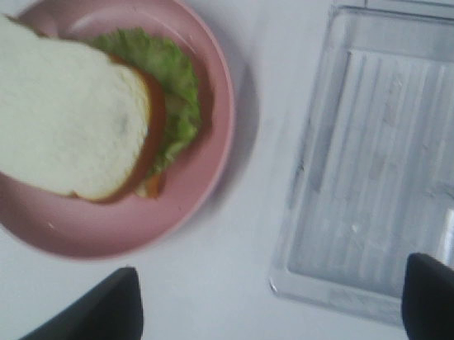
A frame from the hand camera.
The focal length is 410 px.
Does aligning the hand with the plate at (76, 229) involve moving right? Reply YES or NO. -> NO.
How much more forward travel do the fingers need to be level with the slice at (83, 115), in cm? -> 16.8
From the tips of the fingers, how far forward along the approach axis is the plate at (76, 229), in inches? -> 7.1
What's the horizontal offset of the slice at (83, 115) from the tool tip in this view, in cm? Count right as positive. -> -11.3
